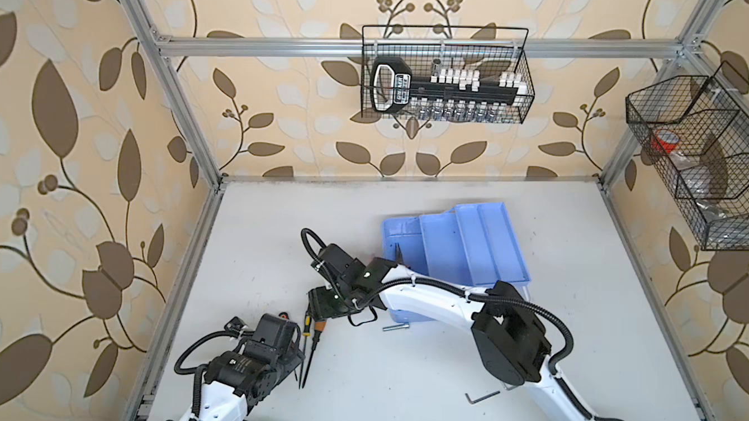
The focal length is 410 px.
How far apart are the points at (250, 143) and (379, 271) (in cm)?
67.4
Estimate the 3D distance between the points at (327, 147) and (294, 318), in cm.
49.6
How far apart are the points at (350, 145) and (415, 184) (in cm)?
22.7
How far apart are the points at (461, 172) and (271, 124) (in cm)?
57.3
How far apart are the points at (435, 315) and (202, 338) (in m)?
0.440
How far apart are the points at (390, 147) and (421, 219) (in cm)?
27.9
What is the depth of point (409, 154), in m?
1.200
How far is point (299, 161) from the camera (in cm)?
121.5
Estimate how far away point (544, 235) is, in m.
1.103
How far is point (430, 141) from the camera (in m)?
1.162
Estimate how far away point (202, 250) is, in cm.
109.6
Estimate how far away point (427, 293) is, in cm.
62.6
